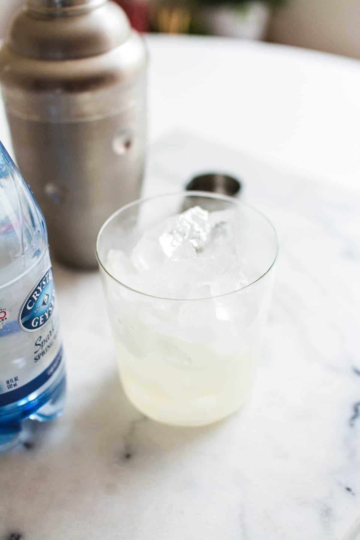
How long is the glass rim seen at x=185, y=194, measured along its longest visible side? 9.2 cm
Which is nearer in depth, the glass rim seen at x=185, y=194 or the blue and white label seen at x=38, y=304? the blue and white label
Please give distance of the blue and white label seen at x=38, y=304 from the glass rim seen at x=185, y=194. 10.5 cm
